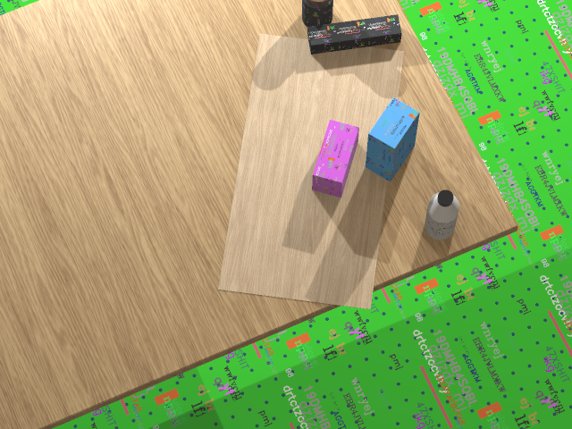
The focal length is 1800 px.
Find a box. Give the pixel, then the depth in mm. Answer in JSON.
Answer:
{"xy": [354, 34], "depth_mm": 3664}

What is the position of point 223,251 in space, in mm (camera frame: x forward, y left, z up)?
(3530, 122, -73)

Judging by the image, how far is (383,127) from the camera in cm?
345.3

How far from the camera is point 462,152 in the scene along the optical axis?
3609mm

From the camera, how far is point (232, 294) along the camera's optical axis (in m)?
3.496

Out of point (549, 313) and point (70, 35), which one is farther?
point (549, 313)

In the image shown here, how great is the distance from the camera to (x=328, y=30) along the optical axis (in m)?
3.667

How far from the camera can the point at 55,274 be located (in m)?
3.512

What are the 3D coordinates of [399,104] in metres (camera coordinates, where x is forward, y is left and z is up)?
(3.472, -0.218, 0.213)

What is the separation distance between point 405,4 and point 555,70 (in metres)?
0.421

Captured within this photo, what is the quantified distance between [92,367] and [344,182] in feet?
2.006

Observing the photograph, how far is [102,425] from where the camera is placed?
4.220 metres

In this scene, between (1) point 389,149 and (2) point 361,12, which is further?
(2) point 361,12

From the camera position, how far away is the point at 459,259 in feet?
14.354

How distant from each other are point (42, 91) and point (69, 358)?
57.4cm

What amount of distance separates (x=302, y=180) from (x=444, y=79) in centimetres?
107.8

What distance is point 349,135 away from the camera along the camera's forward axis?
3540 millimetres
